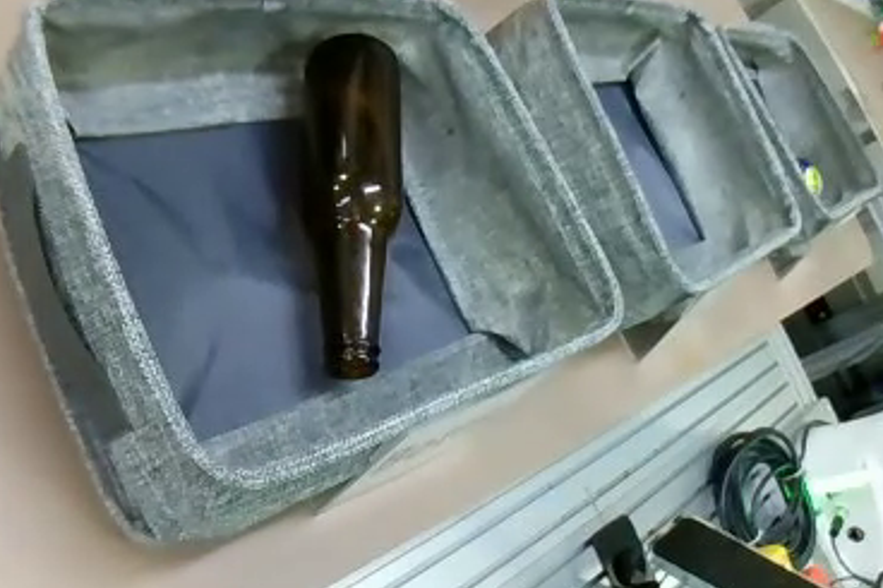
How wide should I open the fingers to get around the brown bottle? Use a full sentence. The span of the brown bottle from edge to edge is 4.7 centimeters.
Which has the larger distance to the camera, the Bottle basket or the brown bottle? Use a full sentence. Looking at the Bottle basket and the brown bottle, the one further back is the brown bottle.
